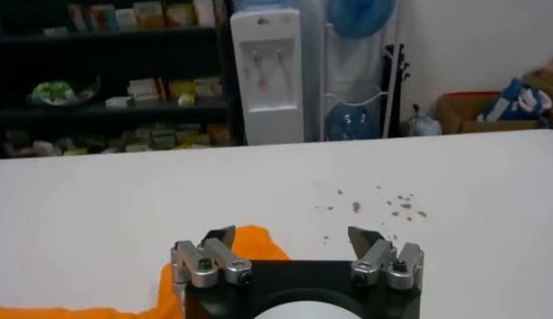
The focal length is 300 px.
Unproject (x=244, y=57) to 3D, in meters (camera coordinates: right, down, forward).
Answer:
(-0.146, -0.459, 1.329)

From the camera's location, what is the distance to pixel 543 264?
0.251 metres

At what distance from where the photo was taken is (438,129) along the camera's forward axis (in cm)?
155.1

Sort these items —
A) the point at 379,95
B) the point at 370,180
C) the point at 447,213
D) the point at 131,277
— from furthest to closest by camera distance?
the point at 379,95 > the point at 370,180 > the point at 447,213 > the point at 131,277

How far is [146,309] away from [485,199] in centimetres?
36.1

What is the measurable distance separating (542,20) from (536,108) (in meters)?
0.508

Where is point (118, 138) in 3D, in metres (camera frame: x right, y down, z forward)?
(-1.026, -0.137, 1.908)

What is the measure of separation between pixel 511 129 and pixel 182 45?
5.892 ft

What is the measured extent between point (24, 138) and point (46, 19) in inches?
30.71

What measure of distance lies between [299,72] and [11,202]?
117.7 centimetres

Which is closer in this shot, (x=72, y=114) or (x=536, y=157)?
(x=536, y=157)

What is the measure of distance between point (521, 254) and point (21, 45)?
2326mm

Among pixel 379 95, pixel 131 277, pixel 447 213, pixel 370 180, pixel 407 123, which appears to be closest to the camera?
pixel 131 277

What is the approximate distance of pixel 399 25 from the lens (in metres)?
1.246

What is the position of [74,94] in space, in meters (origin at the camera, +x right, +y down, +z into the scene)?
(-1.085, -0.349, 1.576)

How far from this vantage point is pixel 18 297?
0.266 metres

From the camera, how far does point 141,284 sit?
266 millimetres

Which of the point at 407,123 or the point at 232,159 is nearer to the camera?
the point at 232,159

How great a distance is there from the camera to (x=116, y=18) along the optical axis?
1529mm

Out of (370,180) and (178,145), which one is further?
(178,145)

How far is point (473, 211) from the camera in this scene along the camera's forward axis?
31.1cm

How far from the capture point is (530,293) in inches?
9.08

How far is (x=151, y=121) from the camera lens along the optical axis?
1849 mm
